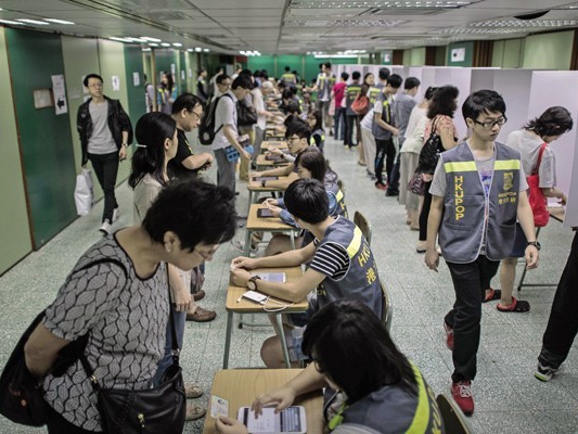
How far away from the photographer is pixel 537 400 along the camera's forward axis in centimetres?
294

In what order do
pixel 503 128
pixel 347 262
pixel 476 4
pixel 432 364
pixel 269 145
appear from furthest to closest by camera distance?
pixel 269 145, pixel 503 128, pixel 476 4, pixel 432 364, pixel 347 262

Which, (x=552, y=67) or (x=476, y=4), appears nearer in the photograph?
(x=476, y=4)

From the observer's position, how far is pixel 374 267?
7.77 ft

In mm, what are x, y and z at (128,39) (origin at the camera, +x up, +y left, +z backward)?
(2681, 2427, -7867)

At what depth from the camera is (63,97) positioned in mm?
6015

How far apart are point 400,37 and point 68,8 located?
681cm

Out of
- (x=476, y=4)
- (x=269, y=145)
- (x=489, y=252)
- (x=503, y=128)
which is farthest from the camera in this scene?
(x=269, y=145)

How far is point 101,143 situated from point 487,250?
4.37 m

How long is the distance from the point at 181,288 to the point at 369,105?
7829 mm

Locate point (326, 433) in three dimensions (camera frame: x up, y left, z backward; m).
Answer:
(-0.65, -0.11, -1.56)

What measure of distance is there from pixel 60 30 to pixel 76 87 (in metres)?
0.80

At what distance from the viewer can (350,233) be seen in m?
2.28

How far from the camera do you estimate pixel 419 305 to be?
13.5 ft

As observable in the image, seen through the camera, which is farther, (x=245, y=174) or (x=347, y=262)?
(x=245, y=174)

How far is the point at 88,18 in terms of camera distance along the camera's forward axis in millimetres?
4370

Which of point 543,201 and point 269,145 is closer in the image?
point 543,201

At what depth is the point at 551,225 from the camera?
6.09 m

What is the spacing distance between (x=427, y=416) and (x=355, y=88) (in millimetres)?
9351

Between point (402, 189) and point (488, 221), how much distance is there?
12.4ft

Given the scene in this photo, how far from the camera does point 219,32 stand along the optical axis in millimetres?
6931

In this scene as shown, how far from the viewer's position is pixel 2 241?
4695mm

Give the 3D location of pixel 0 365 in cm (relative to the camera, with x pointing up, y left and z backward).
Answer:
(-94, 183, -330)
